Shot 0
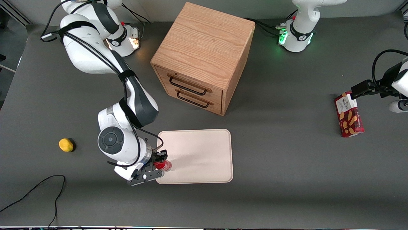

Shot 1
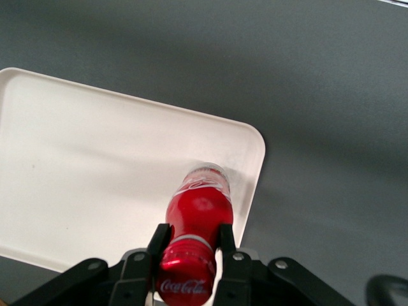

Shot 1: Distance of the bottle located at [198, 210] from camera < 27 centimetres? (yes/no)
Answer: Yes.
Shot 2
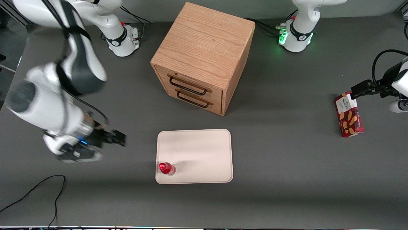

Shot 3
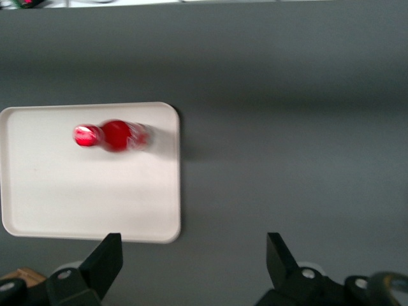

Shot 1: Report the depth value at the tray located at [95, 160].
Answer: That's 33.4 centimetres.
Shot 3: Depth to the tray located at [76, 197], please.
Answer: 49.1 centimetres.
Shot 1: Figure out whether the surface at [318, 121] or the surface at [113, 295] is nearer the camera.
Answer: The surface at [113, 295] is nearer.
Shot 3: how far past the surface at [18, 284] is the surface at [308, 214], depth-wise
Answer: Roughly 35.9 centimetres.
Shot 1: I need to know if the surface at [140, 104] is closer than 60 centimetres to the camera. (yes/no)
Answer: Yes.
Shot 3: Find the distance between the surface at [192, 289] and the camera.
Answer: Roughly 47.8 centimetres.
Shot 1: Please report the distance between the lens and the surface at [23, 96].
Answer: It's roughly 33.0 centimetres from the lens.
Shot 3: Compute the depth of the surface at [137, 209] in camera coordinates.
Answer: Approximately 48.0 centimetres.
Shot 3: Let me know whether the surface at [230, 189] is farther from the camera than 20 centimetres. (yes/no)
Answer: Yes.
